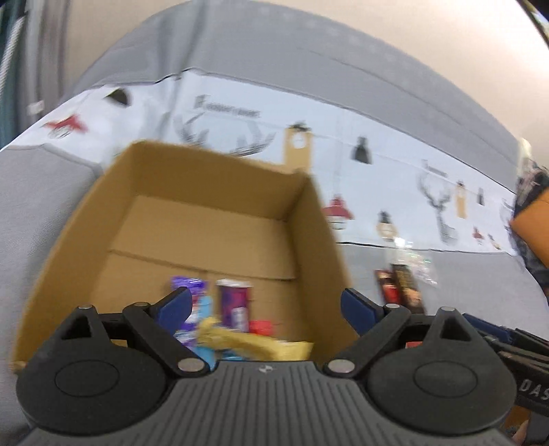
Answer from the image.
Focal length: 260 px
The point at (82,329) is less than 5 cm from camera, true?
no
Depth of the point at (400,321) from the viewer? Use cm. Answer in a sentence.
The point at (400,321) lies at roughly 8.0 cm from the camera.
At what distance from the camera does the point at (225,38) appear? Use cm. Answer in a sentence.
In camera coordinates, the point at (225,38) has a depth of 45.5 cm.
